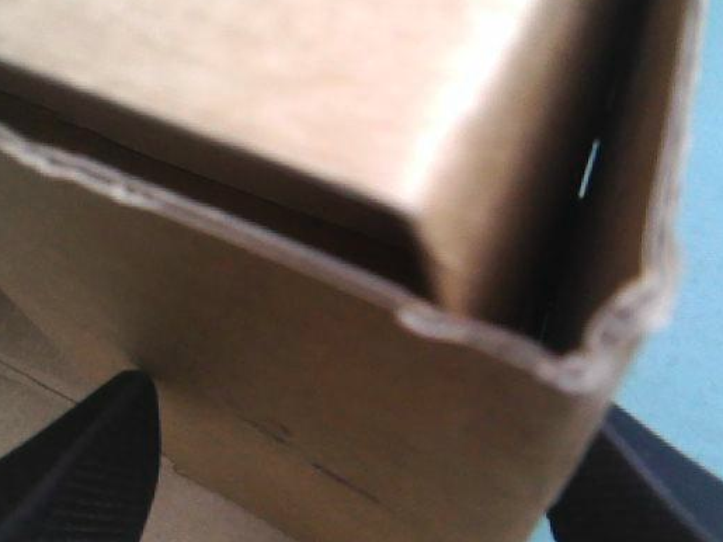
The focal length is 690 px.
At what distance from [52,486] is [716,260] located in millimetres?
229

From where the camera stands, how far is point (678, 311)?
0.24 meters

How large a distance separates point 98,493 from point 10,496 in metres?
0.02

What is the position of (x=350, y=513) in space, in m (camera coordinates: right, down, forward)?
(-0.002, 0.047, 0.139)

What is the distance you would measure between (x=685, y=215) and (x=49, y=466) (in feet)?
0.76

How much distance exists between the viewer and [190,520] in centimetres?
21.1

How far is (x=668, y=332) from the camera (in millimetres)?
234

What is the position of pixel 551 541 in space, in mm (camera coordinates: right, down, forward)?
(54, 77, 206)

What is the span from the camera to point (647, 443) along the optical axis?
0.10 metres

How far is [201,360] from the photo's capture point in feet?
0.34

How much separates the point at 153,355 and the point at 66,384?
138mm

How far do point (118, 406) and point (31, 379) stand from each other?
15.3cm

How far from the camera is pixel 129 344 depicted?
11.5 centimetres

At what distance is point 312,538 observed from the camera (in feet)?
0.61

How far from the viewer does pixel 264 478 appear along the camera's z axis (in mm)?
152

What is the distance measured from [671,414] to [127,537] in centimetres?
17.3

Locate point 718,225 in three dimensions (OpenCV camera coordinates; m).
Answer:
(0.126, -0.016, 0.251)

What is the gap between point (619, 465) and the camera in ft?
0.31
